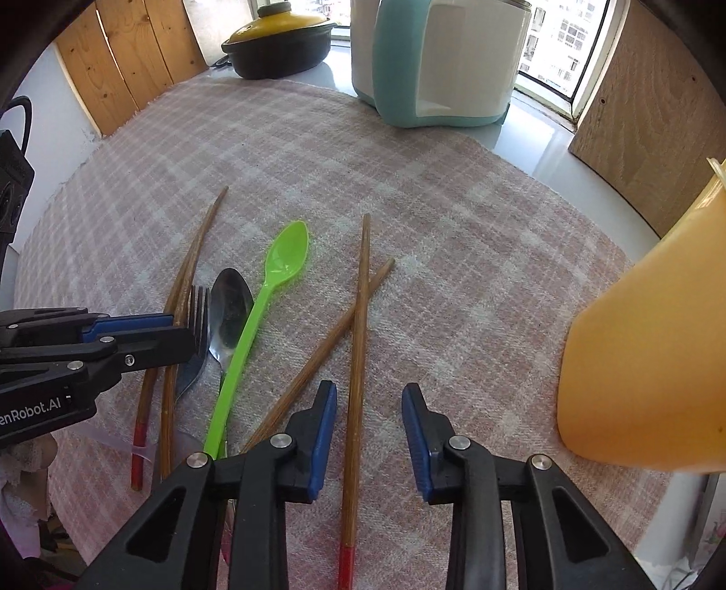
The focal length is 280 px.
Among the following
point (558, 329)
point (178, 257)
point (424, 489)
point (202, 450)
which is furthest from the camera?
point (178, 257)

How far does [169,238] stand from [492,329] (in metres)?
0.228

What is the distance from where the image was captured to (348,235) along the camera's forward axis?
16.2 centimetres

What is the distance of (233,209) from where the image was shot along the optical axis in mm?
173

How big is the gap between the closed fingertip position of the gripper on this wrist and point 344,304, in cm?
4.7

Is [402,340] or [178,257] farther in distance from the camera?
[178,257]

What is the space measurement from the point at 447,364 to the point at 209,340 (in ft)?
0.414

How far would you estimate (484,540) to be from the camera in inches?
1.66

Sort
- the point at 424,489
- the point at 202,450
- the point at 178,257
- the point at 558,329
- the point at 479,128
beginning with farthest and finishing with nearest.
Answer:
the point at 479,128 → the point at 178,257 → the point at 558,329 → the point at 202,450 → the point at 424,489

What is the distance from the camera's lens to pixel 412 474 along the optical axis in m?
0.115

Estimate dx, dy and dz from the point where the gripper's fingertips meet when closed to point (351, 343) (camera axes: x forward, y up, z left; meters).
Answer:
(0.010, 0.023, 0.008)

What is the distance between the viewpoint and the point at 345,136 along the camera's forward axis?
7.88 inches

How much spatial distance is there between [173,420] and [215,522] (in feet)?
0.301

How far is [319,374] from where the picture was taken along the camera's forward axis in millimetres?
134

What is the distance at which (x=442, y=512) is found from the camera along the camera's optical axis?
0.108 meters

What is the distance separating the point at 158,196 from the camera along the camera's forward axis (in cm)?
18.7

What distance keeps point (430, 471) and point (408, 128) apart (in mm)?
250

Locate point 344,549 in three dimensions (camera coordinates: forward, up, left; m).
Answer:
(0.098, -0.111, 0.010)

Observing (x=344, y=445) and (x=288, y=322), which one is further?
(x=288, y=322)

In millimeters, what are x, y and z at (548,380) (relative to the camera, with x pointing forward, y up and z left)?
(129, -36, -103)

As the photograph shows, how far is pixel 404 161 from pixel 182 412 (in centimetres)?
22.4

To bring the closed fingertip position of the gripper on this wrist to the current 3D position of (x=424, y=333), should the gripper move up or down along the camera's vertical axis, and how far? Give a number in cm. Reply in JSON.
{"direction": "up", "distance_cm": 2.7}

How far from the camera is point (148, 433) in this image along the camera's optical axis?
11.9cm

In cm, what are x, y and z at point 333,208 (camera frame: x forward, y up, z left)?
(17.0, 6.8, 2.0)

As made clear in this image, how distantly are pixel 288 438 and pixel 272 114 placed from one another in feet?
0.966

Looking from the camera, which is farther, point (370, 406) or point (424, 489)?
point (370, 406)

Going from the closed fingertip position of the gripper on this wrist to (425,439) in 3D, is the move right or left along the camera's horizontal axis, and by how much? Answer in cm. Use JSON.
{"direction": "right", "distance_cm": 1.8}
